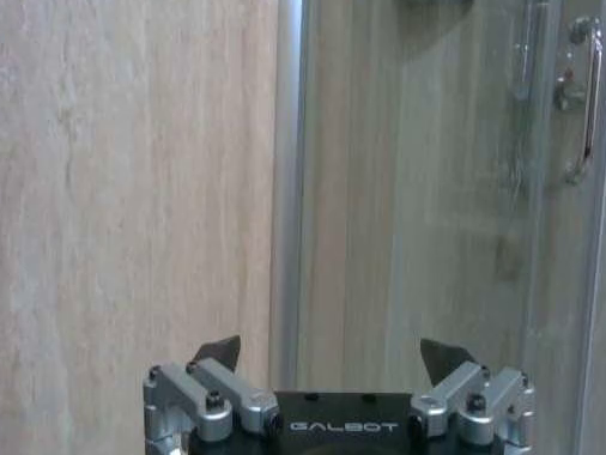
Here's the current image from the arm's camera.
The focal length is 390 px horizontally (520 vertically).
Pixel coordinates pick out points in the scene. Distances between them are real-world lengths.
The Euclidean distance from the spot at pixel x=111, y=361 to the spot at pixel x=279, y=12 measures 16.8 inches.
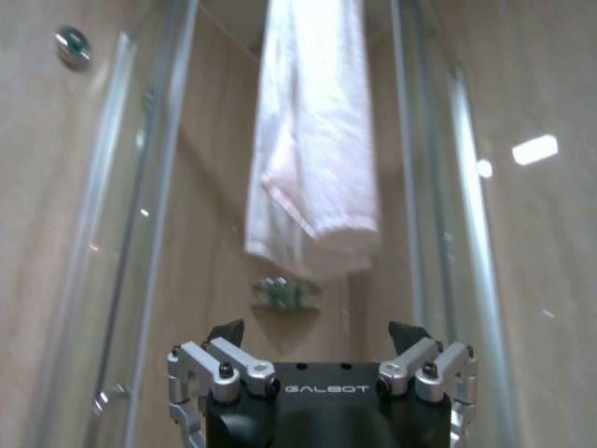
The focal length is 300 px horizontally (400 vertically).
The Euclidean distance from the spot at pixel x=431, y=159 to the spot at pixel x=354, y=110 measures 17.2 inches.
